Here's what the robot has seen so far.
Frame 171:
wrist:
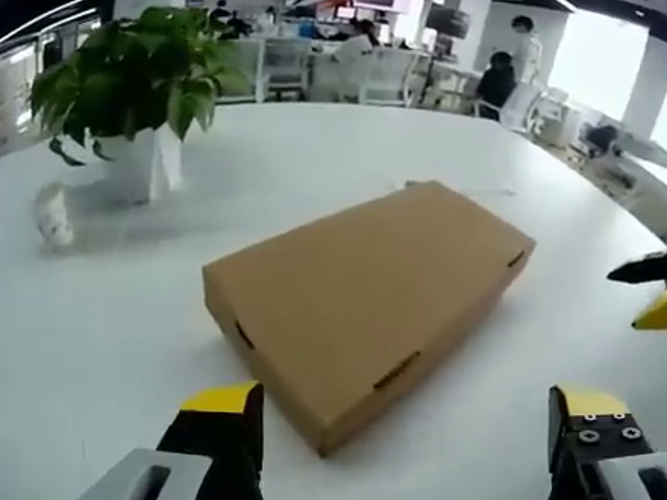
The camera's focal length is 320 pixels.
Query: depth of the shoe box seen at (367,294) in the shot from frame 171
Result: 228 mm
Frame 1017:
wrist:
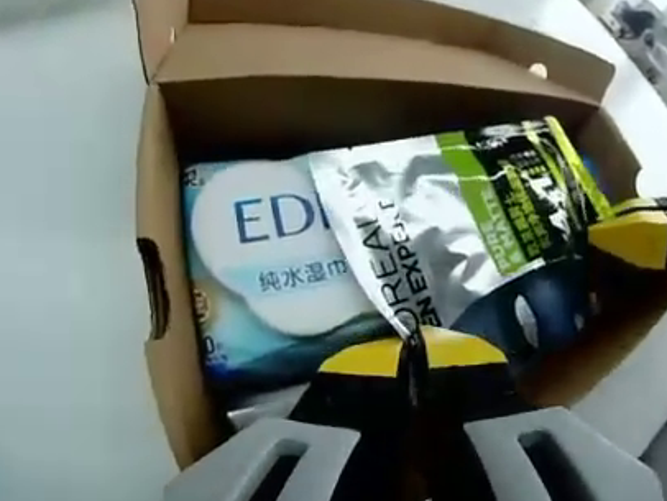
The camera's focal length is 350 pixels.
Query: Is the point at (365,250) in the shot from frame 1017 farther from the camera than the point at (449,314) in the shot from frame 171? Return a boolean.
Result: false
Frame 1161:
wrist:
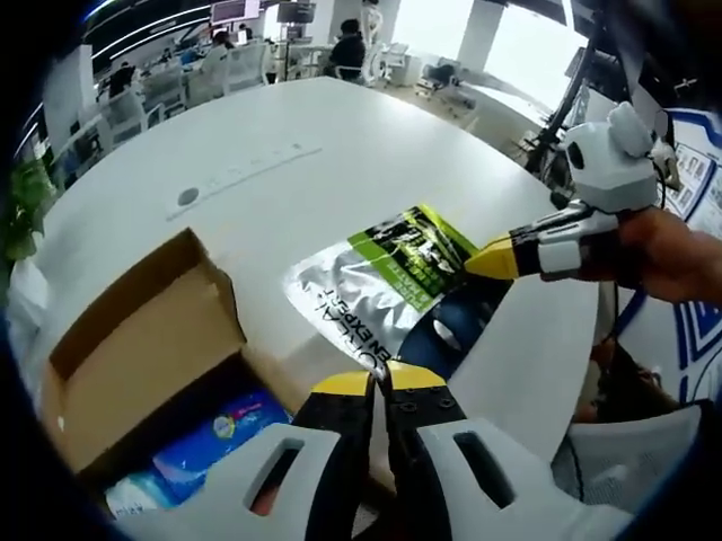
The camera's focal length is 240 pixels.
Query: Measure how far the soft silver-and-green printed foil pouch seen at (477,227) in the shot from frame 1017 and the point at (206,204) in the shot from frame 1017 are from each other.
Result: 111 mm
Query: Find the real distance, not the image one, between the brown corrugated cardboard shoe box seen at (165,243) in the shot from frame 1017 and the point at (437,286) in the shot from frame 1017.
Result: 98 mm
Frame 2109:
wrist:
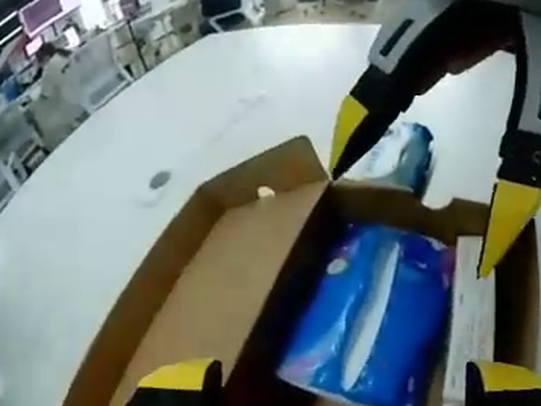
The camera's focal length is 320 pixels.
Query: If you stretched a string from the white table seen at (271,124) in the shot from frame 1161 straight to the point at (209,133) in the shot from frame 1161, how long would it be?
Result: 157 mm
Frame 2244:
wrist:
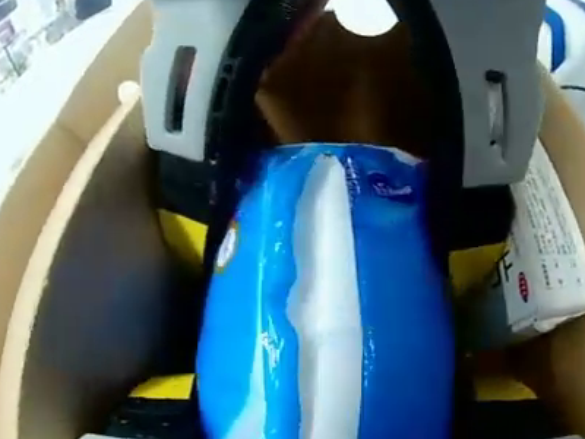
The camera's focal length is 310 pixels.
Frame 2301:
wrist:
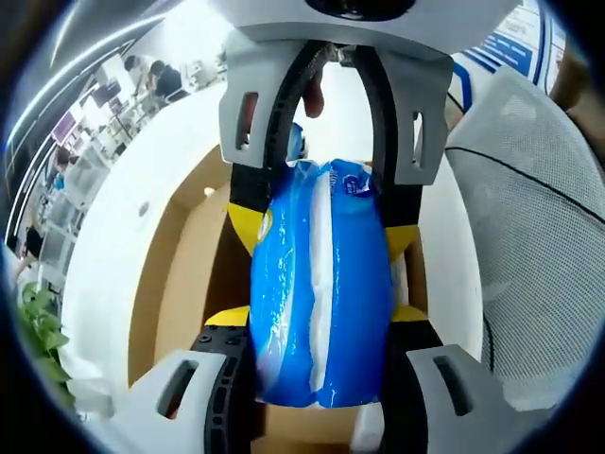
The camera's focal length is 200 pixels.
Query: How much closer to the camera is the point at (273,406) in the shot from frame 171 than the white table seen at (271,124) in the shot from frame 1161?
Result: 193 mm
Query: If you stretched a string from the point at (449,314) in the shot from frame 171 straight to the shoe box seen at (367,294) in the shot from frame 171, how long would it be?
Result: 61 mm
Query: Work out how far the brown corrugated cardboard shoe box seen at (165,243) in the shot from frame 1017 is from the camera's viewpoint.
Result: 102 mm
